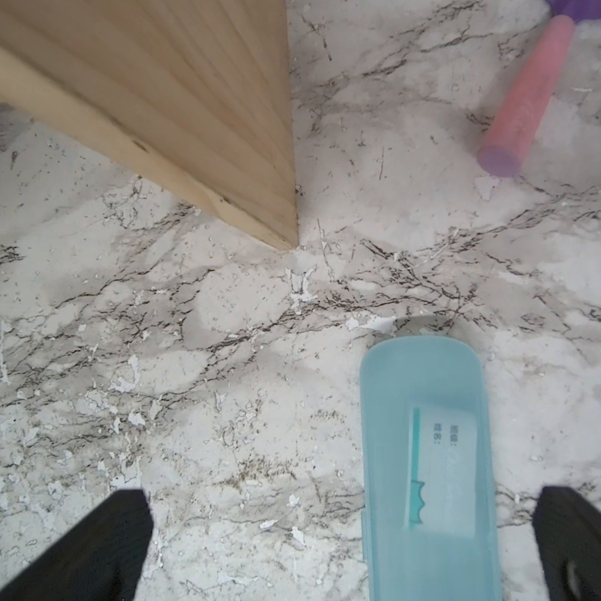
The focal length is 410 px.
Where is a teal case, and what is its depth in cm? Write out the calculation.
Location: (428, 521)
Opposite edges: (364, 501), (494, 492)
Apparent size = √((494 − 364)² + (501 − 492)²) = 130 px
Physical size ≈ 7.5 cm
Depth = focal length × physical size / apparent size = 410 × 7.5 / 130 = 23.7 cm
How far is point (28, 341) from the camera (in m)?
0.304
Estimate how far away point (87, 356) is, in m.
0.297
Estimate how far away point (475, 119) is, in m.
0.271
